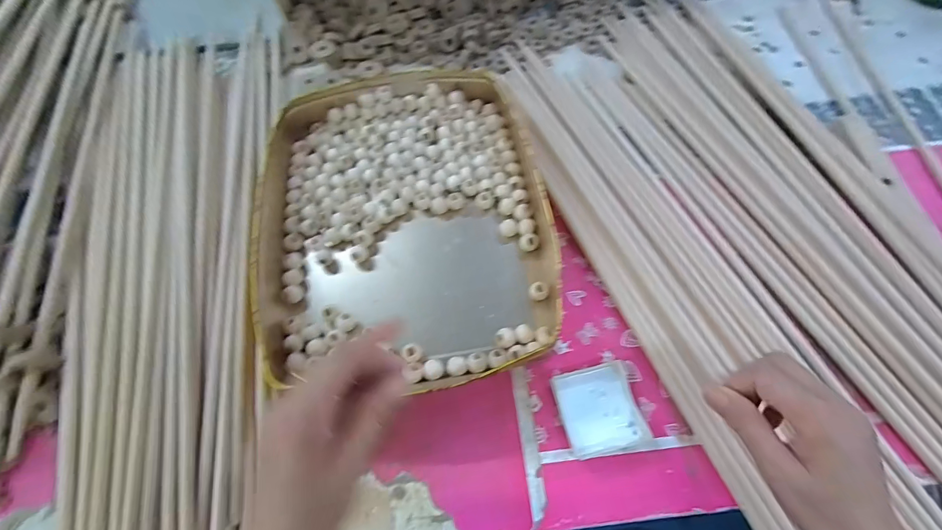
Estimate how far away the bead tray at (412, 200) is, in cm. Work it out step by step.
Edges: (414, 70), (412, 394)
Real size ≈ 36.3 cm
Size in the image = √((414 − 412)² + (394 − 70)²) = 324 px
Focal length ≈ 400 px
Depth = focal length × real size ÷ size in the image = 400 × 36.3 ÷ 324 = 44.8 cm
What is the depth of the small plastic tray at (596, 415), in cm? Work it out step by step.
Edges: (590, 367), (617, 453)
Real size ≈ 8.6 cm
Size in the image = √((617 − 590)² + (453 − 367)²) = 90 px
Depth = focal length × real size ÷ size in the image = 400 × 8.6 ÷ 90 = 38.2 cm
